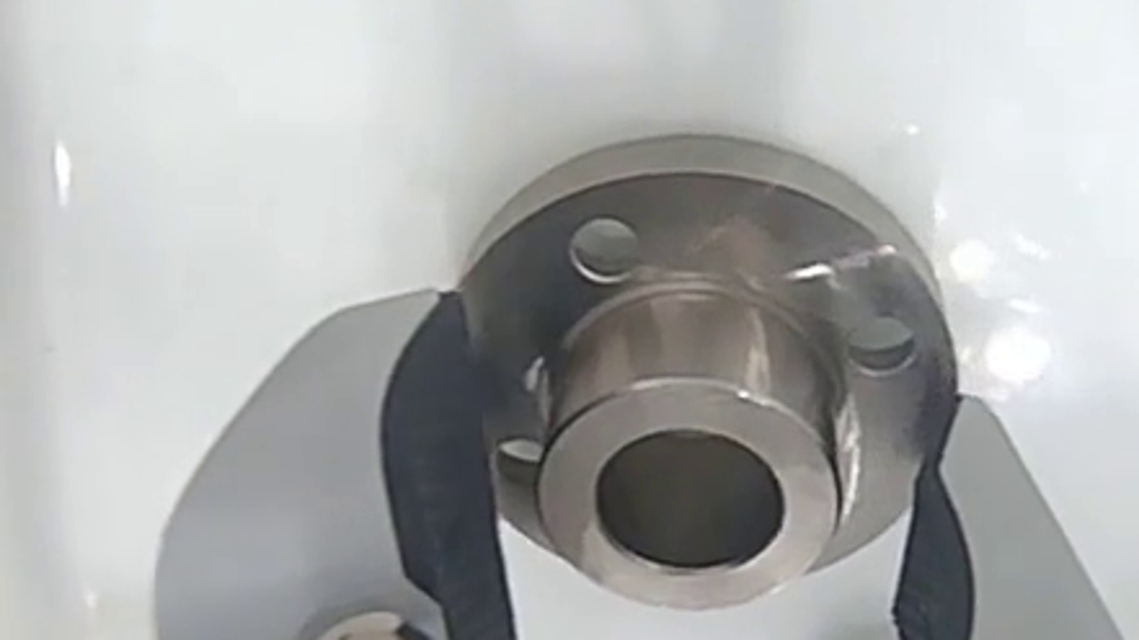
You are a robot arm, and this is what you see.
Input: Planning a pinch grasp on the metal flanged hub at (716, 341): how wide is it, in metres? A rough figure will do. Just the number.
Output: 0.05
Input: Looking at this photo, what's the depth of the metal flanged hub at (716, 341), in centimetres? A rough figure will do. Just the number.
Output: 12
